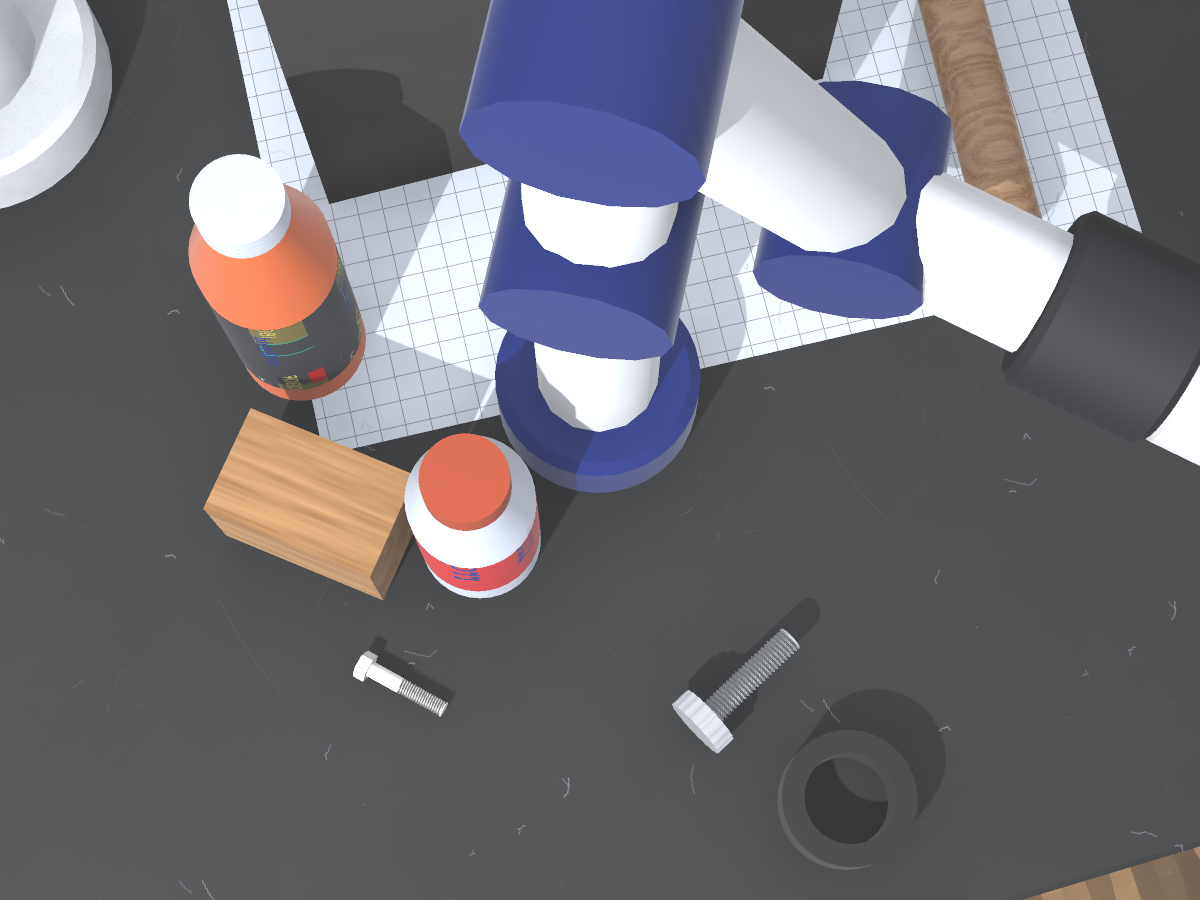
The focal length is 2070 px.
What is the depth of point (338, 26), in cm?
66.5
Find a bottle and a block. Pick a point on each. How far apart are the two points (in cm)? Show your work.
Bottle: pixel (474, 515), depth ≈ 67.2 cm
Block: pixel (313, 503), depth ≈ 72.7 cm
Offset across the image ≈ 6.0 cm
Depth offset = 72.7 - 67.2 = 5.5 cm
Straight-line distance = sqrt(offset across the image^2 + depth offset^2) = sqrt(6.0^2 + 5.5^2) = 8.1 cm
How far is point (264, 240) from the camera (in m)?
0.645
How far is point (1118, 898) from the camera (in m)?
1.399
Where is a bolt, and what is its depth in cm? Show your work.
Pixel: (732, 692)
Opposite edges: (693, 731), (789, 634)
Span in pixels = sqrt((789 - 693)^2 + (731 - 634)^2) = 136 px
Physical span ≈ 5.0 cm
Distance from the camera = focal length * physical span / span in pixels = 2070 * 5.0 / 136 = 76.1 cm
